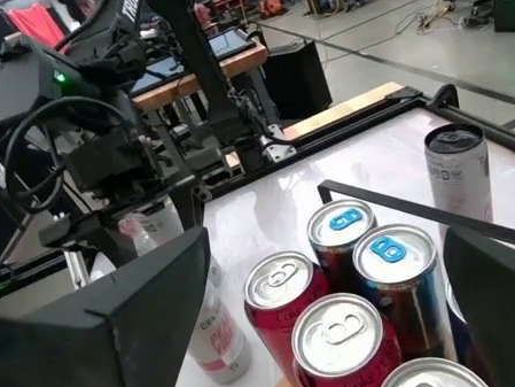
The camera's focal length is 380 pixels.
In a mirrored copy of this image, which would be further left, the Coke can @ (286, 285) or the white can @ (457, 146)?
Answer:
The white can.
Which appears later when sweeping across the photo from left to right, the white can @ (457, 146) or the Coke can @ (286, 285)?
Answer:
The white can.
